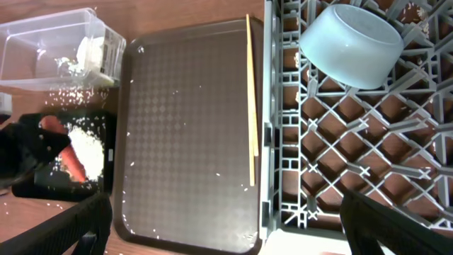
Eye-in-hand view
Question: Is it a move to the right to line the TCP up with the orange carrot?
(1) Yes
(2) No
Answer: 2

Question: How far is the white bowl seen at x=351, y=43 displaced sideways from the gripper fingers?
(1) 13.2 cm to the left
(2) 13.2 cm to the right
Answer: 2

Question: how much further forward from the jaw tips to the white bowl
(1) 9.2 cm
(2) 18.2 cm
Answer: 2

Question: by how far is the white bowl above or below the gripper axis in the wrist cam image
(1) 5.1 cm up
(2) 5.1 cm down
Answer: 1

